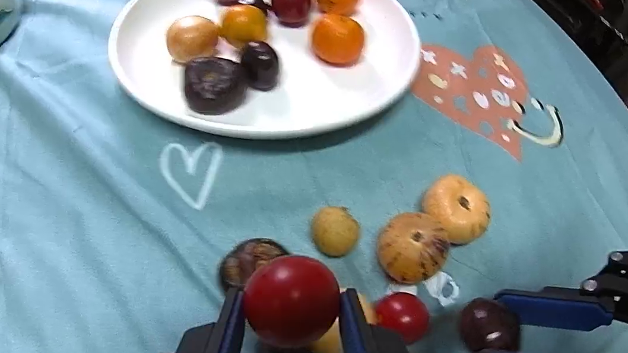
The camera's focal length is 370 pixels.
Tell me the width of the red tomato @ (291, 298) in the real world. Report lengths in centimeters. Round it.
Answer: Approximately 3 centimeters
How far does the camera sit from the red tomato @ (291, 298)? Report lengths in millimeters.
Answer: Approximately 109 millimeters
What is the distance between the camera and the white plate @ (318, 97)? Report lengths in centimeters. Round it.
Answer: Approximately 26 centimeters
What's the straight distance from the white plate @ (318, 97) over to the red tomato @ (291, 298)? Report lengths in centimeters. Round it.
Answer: Approximately 19 centimeters
